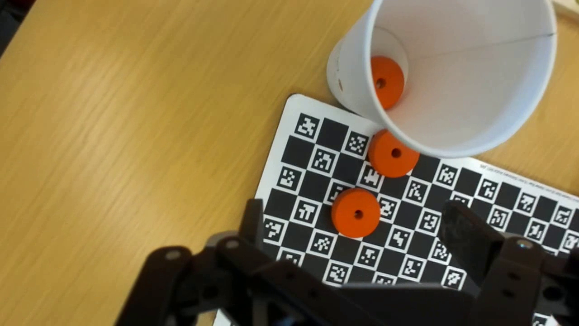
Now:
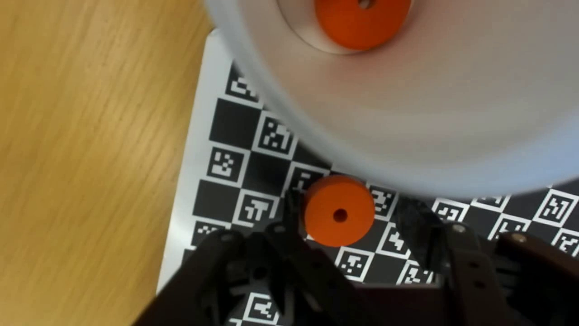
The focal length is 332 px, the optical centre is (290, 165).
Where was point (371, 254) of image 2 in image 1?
[381, 248]
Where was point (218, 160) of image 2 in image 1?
[285, 175]
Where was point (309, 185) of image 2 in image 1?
[341, 195]
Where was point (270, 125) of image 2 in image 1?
[319, 153]
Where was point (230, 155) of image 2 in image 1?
[293, 172]
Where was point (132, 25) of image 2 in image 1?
[242, 90]
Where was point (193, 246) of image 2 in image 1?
[261, 238]
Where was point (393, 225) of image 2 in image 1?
[397, 227]
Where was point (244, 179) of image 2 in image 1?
[300, 189]
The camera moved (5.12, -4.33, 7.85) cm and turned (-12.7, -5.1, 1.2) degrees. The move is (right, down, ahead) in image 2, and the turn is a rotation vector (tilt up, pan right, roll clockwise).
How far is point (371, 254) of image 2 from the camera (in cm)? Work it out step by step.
In image 1: (381, 248)
Lens distortion: small
With the camera's turn undone = (381, 248) rotated by (12.7, 5.1, -1.2) degrees = (411, 172)
Parallax in y = 172 - 254 = -82 px
Pixels from centre = 172 - 165 = 7 px
Depth = (focal length * move down - pixels from centre * move ahead) / parallax = (332 * (-4.33) - 7 * 7.85) / (-82) = (-1437.56 - 54.95) / (-82) = -1492.51 / (-82) = 18.2 cm
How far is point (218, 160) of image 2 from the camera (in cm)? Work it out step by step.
In image 1: (285, 175)
Lens distortion: small
With the camera's turn undone = (285, 175) rotated by (12.7, 5.1, -1.2) degrees = (314, 100)
Parallax in x = 314 - 218 = 96 px
Pixels from centre = 314 - 290 = 24 px
Depth = (focal length * move right - pixels from centre * move ahead) / parallax = (332 * 5.12 - 24 * 7.85) / 96 = (1699.84 - 188.4) / 96 = 1511.44 / 96 = 15.7 cm
